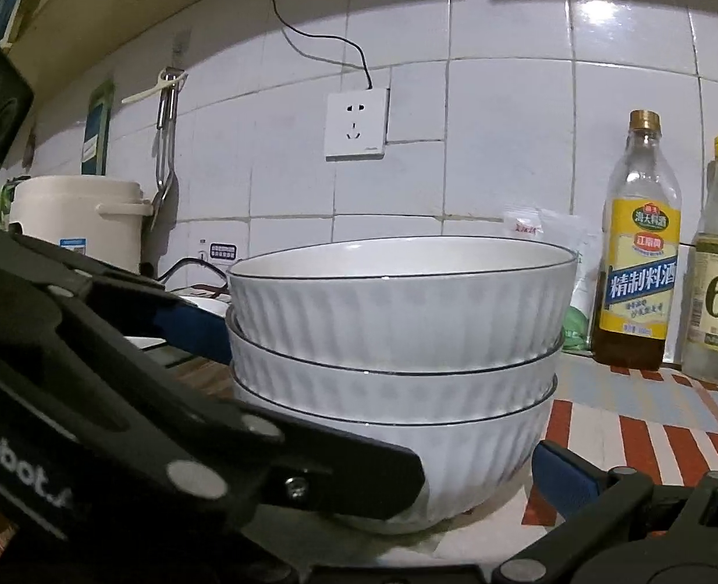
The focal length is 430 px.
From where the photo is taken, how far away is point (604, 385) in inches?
11.86

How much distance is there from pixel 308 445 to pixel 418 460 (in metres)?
0.030

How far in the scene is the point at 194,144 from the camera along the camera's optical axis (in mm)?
704

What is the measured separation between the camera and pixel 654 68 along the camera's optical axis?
0.361 meters

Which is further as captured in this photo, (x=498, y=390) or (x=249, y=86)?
(x=249, y=86)

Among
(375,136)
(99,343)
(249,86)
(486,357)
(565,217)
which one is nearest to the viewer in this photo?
(99,343)

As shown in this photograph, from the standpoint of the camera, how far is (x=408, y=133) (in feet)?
1.694

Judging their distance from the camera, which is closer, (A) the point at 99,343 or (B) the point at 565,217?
(A) the point at 99,343

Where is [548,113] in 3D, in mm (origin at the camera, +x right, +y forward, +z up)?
(209, 432, 210)

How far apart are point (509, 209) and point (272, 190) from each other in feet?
1.126

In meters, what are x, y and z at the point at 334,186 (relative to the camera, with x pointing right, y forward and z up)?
(-0.034, 0.574, 0.143)

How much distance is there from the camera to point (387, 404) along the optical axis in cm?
9.5

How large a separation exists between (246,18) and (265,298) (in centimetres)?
73.4

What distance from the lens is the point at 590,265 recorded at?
0.395 meters

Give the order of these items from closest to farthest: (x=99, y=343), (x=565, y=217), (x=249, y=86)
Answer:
1. (x=99, y=343)
2. (x=565, y=217)
3. (x=249, y=86)

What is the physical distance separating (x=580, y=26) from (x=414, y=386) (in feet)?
1.697

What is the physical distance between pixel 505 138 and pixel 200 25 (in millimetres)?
626

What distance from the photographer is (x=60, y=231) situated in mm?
555

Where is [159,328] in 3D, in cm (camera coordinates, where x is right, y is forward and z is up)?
(-8.3, 16.7, -1.3)

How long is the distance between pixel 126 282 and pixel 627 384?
35.6cm

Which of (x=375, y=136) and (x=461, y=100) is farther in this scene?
(x=375, y=136)

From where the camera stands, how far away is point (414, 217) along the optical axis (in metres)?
0.524

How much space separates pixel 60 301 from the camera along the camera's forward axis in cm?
8.0
